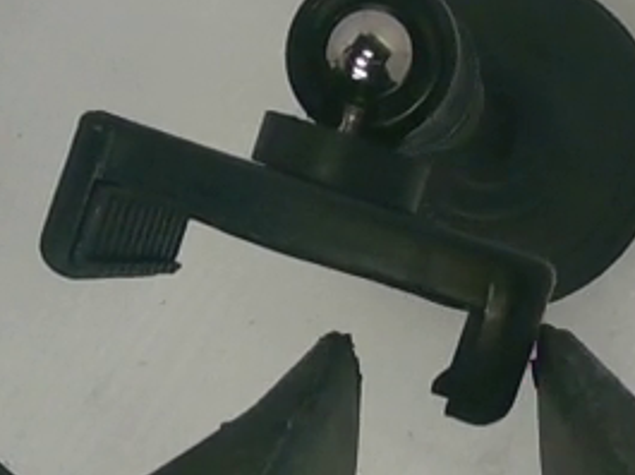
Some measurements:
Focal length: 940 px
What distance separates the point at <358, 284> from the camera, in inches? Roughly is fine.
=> 13 inches.
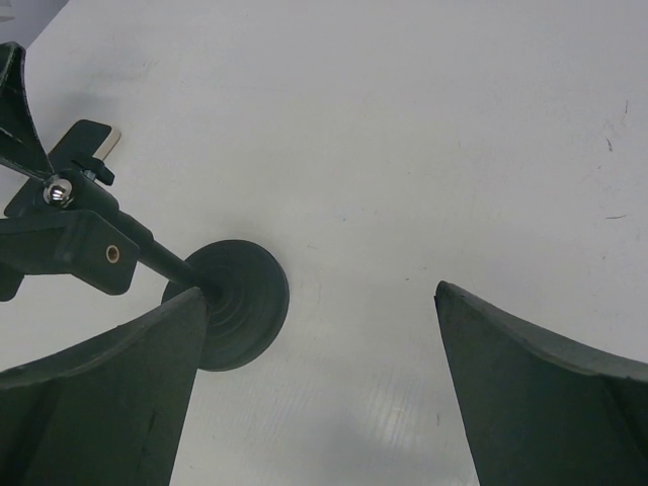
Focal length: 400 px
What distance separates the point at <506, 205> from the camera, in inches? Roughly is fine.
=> 12 inches.
